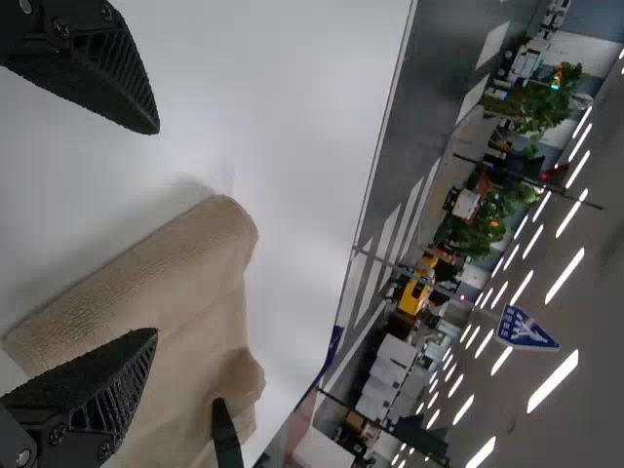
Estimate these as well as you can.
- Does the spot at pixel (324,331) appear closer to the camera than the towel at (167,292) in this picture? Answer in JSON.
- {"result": false}
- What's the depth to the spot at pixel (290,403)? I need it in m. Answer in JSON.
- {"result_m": 0.899}
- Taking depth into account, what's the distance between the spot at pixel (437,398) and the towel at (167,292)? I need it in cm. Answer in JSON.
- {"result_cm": 1093.5}
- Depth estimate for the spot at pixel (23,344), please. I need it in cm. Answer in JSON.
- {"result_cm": 22.8}
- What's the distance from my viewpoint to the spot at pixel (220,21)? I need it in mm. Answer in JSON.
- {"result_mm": 259}
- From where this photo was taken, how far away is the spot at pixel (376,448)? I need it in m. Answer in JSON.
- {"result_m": 8.900}
